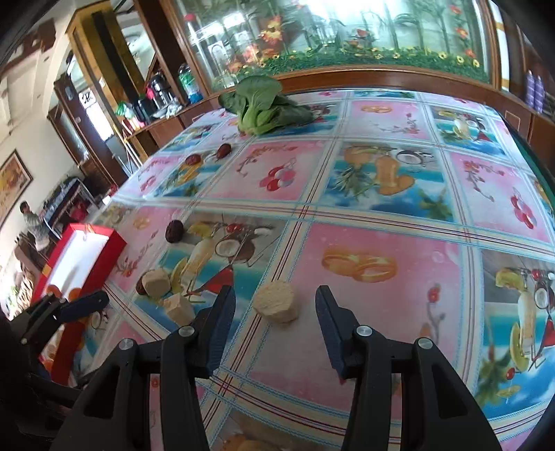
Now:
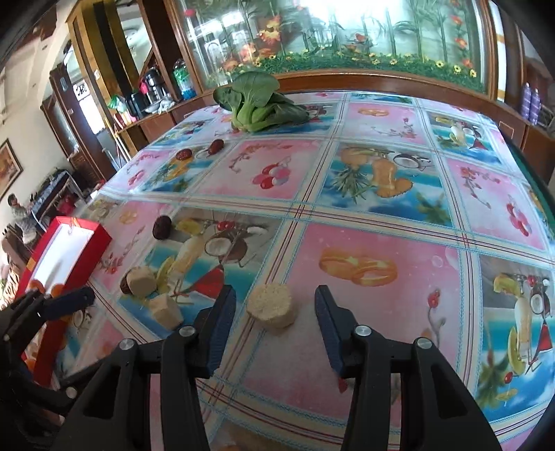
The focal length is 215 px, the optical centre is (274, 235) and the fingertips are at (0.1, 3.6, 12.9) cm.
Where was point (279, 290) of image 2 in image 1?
[283, 288]
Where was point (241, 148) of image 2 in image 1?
[248, 151]
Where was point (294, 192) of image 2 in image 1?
[298, 193]
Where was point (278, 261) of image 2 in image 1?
[283, 260]
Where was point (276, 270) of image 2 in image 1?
[282, 269]
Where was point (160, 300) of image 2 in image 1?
[174, 300]
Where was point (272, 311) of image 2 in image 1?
[275, 307]
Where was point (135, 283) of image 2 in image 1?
[151, 285]
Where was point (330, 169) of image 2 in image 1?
[334, 169]
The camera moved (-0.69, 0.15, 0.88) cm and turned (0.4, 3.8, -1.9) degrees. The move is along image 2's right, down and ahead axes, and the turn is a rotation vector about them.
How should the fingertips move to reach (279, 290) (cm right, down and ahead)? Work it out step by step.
Match in image 1: (283, 288)
Lens distortion: small
Corrected for the turn = (283, 288) rotated by (-0.4, -3.8, 1.9) degrees = (267, 290)
Shift in x = 267 - 279 = -12 px
Pixels from centre = 267 - 274 = -7 px
Depth = (focal length * move right - pixels from centre * move ahead) / shift = (215 * (-0.69) - (-7) * 0.88) / (-12) = (-148.35 - (-6.16)) / (-12) = -142.19 / (-12) = 11.8 cm
Right of the camera = (x - centre x) * depth / focal length = (279 - 274) * 11.8 / 215 = 0.3 cm
Down from the camera = (y - centre y) * depth / focal length = (290 - 235) * 11.8 / 215 = 3.0 cm
Offset = (right, down, depth) - fingertips = (0.3, 3.0, 11.8) - (0.1, 3.6, 12.9) = (0.2, -0.6, -1.1) cm
Between the fingers? yes
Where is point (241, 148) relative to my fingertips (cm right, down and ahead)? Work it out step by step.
Match in image 1: (248, 151)
Lens distortion: small
Corrected for the turn = (248, 151) rotated by (-0.4, -3.8, 1.9) degrees = (236, 151)
Shift in x = 236 - 241 = -5 px, too small to triangulate
Depth ≈ 29.1 cm
Right of the camera ≈ -4.8 cm
Down from the camera ≈ -12.6 cm
Offset = (right, down, depth) - fingertips = (-4.8, -12.6, 29.1) - (0.1, 3.6, 12.9) = (-4.9, -16.2, 16.2) cm
Between the fingers? no
